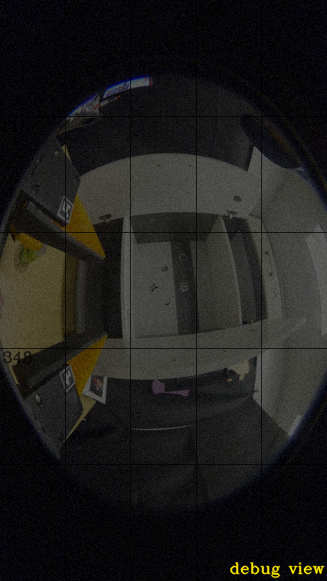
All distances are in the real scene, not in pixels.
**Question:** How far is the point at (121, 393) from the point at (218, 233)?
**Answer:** approx. 1.19 metres

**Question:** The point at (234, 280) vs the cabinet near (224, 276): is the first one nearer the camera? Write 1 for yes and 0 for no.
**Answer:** 1

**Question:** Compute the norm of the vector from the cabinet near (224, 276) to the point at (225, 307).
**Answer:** approx. 0.13 metres

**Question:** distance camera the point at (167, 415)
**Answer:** approx. 0.73 metres

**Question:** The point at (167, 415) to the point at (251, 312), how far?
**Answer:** approx. 0.89 metres

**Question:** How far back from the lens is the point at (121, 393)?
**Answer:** approx. 0.82 metres

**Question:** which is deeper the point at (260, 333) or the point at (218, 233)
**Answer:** the point at (218, 233)

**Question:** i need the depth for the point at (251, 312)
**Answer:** approx. 0.54 metres

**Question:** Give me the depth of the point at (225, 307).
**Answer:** approx. 0.57 metres

